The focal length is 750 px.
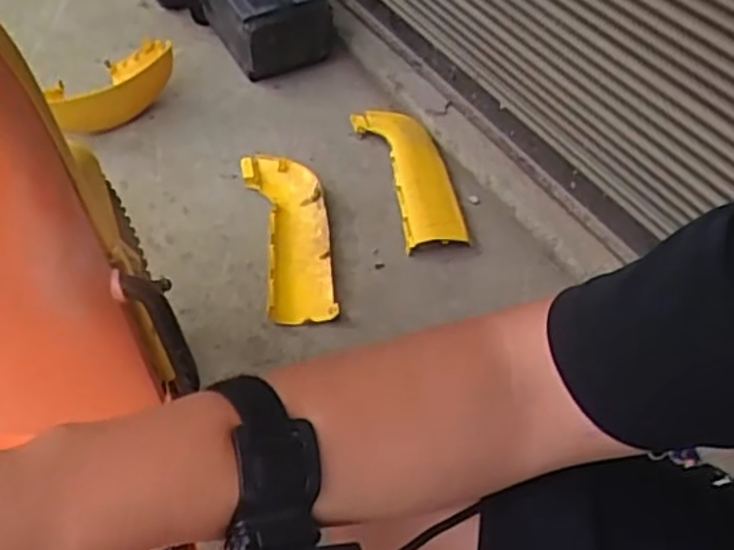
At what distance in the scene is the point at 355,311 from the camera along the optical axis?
1.194 meters

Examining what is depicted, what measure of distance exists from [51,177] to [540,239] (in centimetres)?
89.8

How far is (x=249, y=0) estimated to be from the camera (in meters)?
1.682

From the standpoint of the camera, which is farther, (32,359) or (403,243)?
(403,243)

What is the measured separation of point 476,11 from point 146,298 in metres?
1.223

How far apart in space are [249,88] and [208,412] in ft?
4.935

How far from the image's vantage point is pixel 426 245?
1270mm

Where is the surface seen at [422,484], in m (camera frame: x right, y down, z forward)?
(0.026, 0.099, 0.354)

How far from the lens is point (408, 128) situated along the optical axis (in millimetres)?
1508

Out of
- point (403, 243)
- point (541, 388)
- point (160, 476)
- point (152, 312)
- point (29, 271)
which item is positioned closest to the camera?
point (160, 476)

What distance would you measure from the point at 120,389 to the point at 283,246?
0.686m

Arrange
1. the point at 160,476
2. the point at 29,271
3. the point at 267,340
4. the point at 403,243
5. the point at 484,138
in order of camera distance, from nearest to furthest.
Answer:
the point at 160,476, the point at 29,271, the point at 267,340, the point at 403,243, the point at 484,138

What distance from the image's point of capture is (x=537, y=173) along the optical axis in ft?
4.378

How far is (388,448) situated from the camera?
13.44 inches

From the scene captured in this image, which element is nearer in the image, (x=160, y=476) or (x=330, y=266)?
(x=160, y=476)

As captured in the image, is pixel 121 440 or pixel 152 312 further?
pixel 152 312

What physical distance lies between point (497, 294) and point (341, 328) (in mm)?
261

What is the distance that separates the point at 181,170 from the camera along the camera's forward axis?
147.4 centimetres

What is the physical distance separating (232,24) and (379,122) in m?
0.442

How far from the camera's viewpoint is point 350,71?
1733mm

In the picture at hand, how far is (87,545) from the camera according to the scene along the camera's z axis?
28.2 cm

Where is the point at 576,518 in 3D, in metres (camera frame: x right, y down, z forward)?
(0.127, 0.148, 0.457)

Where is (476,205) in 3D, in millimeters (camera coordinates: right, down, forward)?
(196, -124, 1339)
